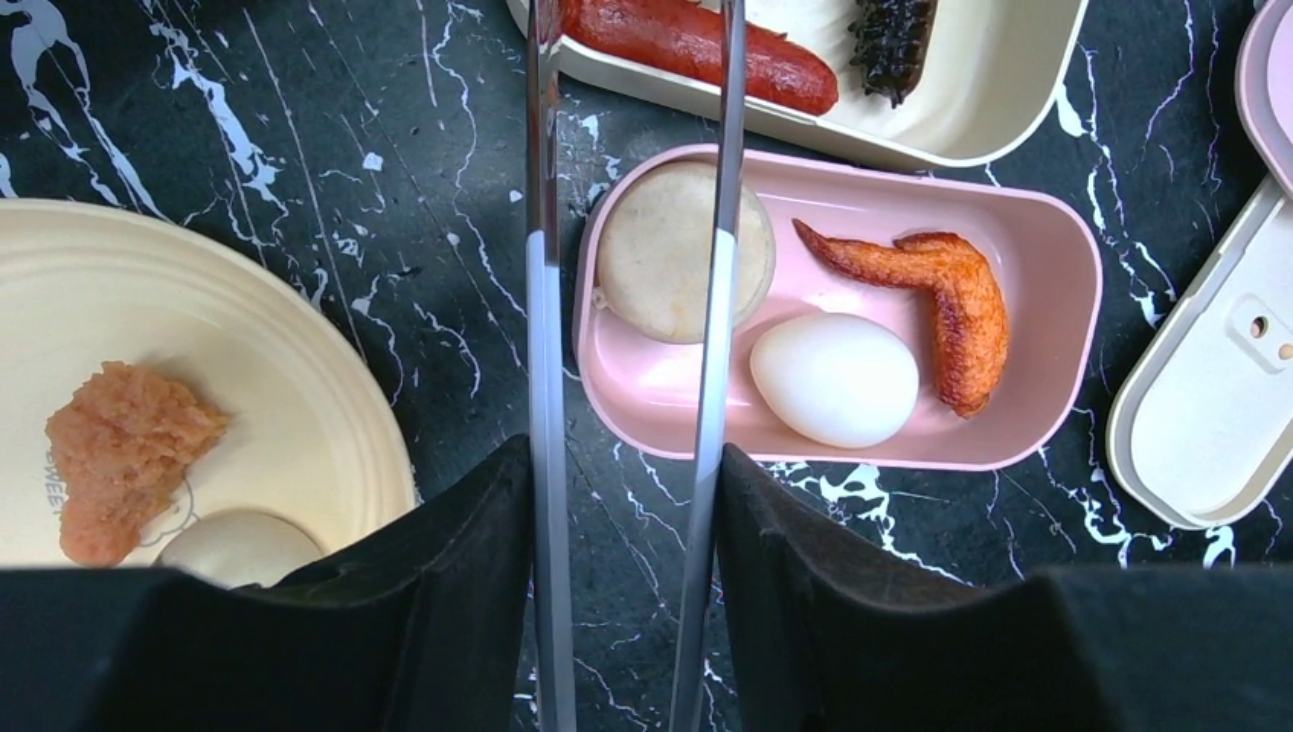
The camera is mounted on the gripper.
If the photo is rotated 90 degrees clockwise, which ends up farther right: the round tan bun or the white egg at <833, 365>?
the round tan bun
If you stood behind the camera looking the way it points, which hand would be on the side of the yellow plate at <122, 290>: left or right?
left
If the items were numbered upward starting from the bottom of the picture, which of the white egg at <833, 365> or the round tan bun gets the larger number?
the round tan bun
